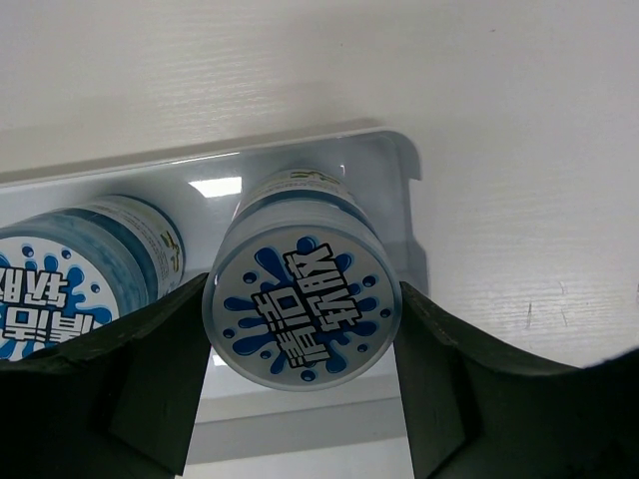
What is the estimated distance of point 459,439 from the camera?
0.074 metres

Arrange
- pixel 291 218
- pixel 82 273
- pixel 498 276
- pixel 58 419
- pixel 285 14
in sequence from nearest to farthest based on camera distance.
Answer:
pixel 58 419
pixel 291 218
pixel 82 273
pixel 285 14
pixel 498 276

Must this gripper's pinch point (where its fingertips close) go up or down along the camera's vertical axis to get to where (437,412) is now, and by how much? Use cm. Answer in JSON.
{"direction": "down", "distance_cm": 2.1}

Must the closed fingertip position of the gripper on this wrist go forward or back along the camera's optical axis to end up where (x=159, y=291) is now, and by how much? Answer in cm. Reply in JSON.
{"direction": "forward", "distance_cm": 2.4}

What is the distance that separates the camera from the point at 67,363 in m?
0.066

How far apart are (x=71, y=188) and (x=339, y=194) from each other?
143mm

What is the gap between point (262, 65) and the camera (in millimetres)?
185

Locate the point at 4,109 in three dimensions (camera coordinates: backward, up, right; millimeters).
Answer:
(-187, 65, -152)

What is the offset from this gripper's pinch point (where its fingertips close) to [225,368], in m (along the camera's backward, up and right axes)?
(-0.079, -0.057, -0.049)

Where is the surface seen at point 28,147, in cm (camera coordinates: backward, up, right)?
(-19.2, 4.8, -14.4)

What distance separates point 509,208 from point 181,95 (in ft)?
0.581

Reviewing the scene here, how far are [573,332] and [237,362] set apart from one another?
0.207 meters

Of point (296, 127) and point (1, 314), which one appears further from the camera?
point (296, 127)

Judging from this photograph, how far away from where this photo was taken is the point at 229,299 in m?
0.117

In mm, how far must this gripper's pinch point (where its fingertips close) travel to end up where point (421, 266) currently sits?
90

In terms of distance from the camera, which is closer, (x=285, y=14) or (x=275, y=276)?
(x=275, y=276)

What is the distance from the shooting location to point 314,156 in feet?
0.643

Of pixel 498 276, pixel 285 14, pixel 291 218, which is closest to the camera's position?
pixel 291 218

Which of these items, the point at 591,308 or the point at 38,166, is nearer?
the point at 38,166

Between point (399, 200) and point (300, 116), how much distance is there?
66 mm

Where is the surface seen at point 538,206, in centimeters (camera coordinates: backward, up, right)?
(-20.8, 2.0, 11.7)

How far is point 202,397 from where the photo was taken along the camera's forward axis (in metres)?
0.233

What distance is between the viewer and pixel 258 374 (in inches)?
5.00

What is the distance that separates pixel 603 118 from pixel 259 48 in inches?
6.89

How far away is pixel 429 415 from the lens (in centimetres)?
9.4

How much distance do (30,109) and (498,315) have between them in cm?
26.9

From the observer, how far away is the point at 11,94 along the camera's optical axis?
0.609ft
